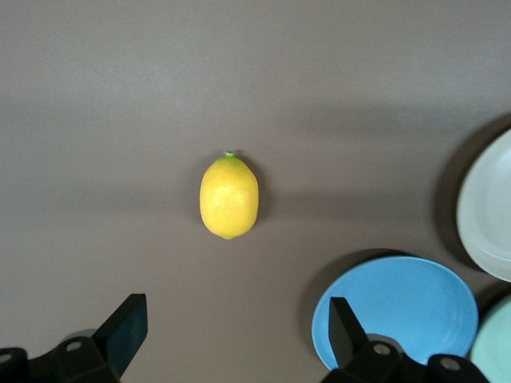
In its own frame, the gripper should go toward the lemon located at (x=229, y=198) by 2cm to the left and 5cm up.
Along the tool axis, the lemon located at (x=229, y=198) sits beyond the tool tip by 14cm.
